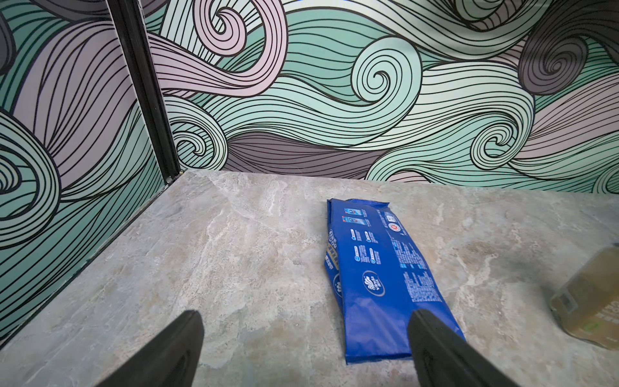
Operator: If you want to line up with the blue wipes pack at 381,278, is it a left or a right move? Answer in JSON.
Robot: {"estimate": "right"}
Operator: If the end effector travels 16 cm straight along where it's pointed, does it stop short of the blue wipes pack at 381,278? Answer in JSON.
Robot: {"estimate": false}
